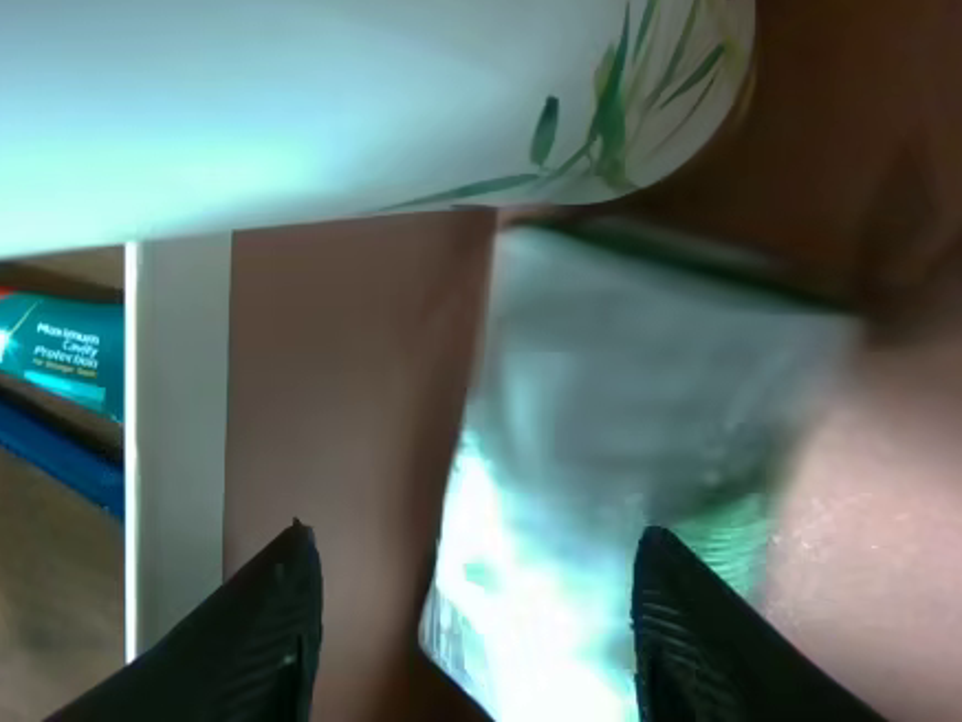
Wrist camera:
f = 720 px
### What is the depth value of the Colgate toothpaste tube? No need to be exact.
0.20 m.

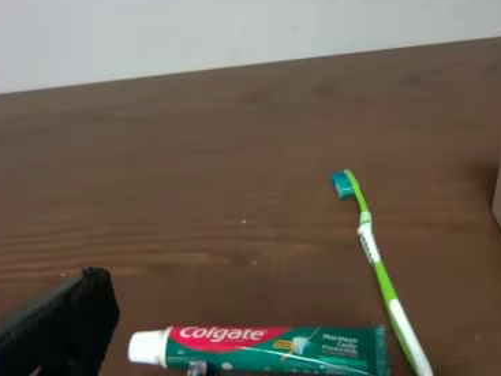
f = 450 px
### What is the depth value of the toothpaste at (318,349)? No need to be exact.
0.24 m.

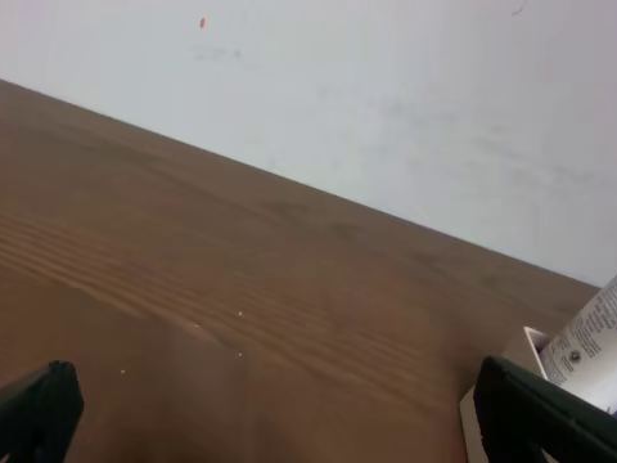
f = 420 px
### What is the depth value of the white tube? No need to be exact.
0.23 m.

